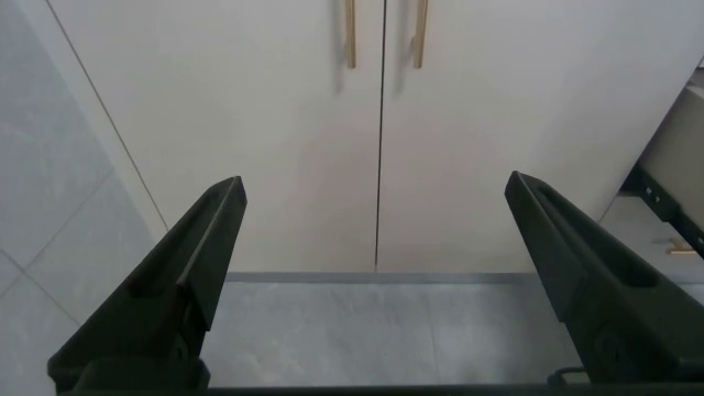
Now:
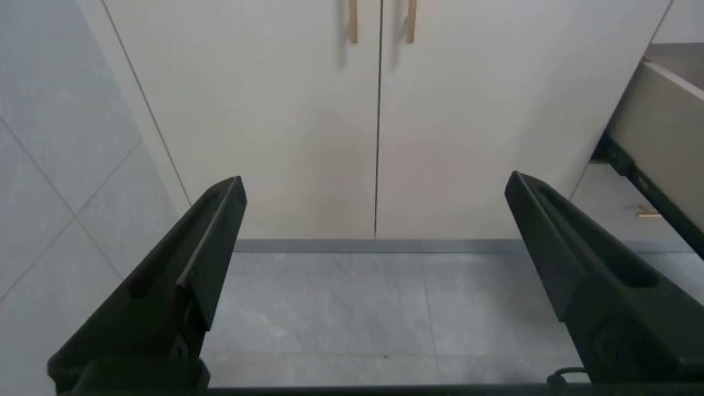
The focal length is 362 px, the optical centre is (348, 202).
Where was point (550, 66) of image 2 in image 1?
[579, 91]
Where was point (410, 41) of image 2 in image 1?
[418, 65]
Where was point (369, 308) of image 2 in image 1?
[369, 348]
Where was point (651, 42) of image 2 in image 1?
[699, 66]
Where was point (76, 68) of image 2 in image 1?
[23, 97]
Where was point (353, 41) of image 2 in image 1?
[351, 65]
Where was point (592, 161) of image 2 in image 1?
[621, 192]
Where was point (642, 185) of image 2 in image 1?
[686, 228]
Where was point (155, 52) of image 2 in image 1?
[121, 76]
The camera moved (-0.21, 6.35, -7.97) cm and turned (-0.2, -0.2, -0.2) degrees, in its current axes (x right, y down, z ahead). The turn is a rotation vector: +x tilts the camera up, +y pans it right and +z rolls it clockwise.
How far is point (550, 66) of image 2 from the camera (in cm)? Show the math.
In image 1: (579, 91)
Lens distortion: small
Without the rotation = (579, 91) rotated by (0.2, 0.2, 0.2) degrees = (581, 90)
Disparity in x = 581 − 550 = 31 px
Pixels from centre = 581 − 348 = 233 px
Depth = (focal length × move right − pixels from centre × move ahead) / disparity = (362 × (-0.21) − 233 × (-7.97)) / 31 = (-76.02 − (-1857.01)) / 31 = 1780.99 / 31 = 57.5 cm
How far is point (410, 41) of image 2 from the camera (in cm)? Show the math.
In image 1: (418, 65)
Lens distortion: small
Without the rotation = (418, 65) rotated by (0.2, 0.2, 0.2) degrees = (420, 64)
Disparity in y = 64 − 41 = 23 px
Pixels from centre = 64 − 202 = -138 px
Depth = (focal length × move down − pixels from centre × move ahead) / disparity = (362 × 6.35 − (-138) × (-7.97)) / 23 = (2298.7 − 1099.86) / 23 = 1198.84 / 23 = 52.1 cm
